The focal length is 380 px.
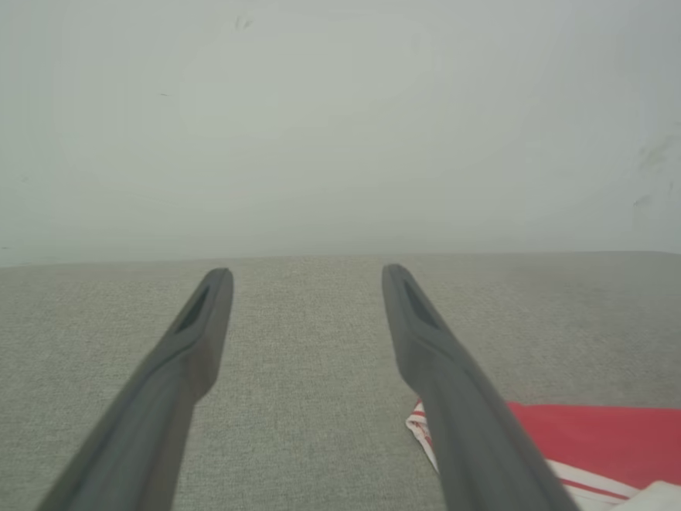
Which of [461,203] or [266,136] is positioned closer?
[266,136]

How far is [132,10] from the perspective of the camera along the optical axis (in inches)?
17.57

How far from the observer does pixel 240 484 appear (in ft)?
0.708

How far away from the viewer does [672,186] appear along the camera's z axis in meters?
0.743

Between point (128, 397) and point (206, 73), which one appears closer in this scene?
point (128, 397)

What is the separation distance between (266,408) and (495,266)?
33.7 centimetres

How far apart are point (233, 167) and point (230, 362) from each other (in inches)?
13.91

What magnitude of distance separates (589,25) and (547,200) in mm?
282

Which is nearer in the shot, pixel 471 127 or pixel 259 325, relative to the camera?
pixel 259 325

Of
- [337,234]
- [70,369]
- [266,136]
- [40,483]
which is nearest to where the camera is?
[40,483]

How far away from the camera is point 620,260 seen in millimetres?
525

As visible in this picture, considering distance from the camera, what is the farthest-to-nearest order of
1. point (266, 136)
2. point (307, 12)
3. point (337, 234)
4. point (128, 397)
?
point (337, 234) > point (266, 136) > point (307, 12) > point (128, 397)

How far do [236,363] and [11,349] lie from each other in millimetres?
184

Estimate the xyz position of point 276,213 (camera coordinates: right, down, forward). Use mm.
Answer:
(-104, -69, 611)

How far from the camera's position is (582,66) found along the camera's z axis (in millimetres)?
593

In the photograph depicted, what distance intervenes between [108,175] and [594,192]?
0.832 metres

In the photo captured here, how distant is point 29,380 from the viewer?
0.263 meters

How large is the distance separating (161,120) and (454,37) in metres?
0.429

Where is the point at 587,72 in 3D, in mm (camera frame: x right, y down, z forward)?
(390, -291, 599)

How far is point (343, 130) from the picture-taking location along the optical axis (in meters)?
0.567

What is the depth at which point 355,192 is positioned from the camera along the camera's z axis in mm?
619

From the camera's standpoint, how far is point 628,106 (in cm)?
64.2

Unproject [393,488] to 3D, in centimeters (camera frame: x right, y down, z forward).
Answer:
(3.1, 13.6, 22.3)
